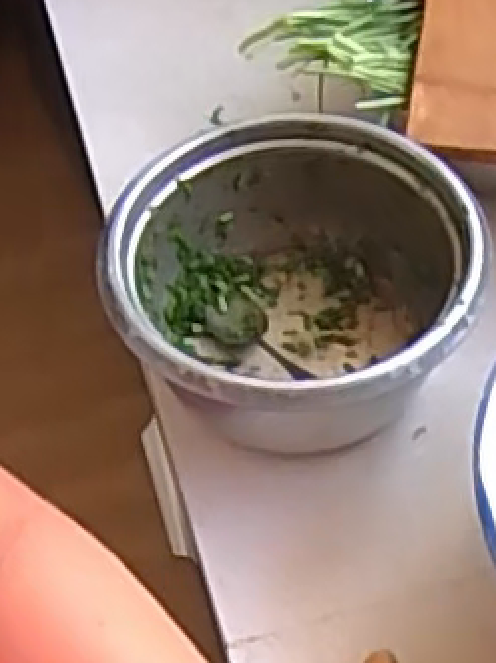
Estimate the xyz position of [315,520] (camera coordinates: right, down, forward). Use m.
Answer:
(0.043, 0.120, 0.735)

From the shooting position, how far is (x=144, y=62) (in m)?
1.032

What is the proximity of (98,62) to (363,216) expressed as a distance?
13.57 inches

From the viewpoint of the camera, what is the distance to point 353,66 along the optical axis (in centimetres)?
82.8

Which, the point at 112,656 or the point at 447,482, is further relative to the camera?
the point at 447,482

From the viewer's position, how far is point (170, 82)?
1.001 metres

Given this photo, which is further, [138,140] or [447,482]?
[138,140]

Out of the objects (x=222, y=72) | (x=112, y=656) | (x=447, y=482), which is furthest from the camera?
(x=222, y=72)

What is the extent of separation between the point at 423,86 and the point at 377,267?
13.2cm

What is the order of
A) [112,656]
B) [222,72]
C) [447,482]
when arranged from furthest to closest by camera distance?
[222,72]
[447,482]
[112,656]

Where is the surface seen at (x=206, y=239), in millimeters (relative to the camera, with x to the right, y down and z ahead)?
(-30, -66, 830)

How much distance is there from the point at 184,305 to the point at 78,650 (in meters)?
0.477

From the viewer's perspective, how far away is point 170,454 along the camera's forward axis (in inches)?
29.70

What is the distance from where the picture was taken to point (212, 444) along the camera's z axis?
0.758 meters

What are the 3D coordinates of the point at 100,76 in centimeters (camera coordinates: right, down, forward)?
(-13.0, -22.5, 102.3)

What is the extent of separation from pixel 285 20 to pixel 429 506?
376mm

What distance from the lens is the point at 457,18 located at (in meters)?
0.871

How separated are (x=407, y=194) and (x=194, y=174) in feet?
0.477

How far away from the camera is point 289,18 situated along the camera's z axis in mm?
865

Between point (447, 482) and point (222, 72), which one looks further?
point (222, 72)

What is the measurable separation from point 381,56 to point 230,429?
29.5 centimetres

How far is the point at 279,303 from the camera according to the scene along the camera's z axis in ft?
2.746

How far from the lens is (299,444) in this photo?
0.750 metres
